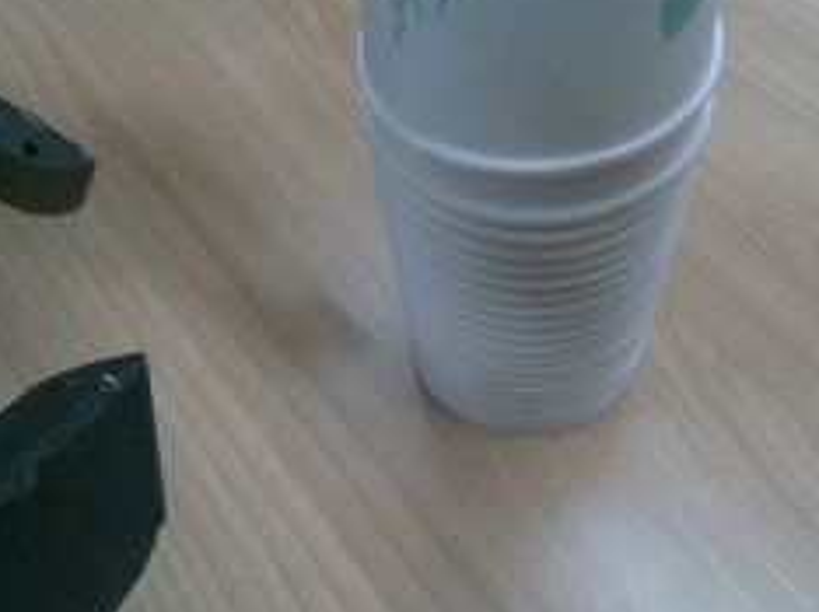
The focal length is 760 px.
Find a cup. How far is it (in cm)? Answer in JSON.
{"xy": [540, 43], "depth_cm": 11.6}
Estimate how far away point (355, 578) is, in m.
0.206
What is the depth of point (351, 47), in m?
0.323
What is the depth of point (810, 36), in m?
0.305
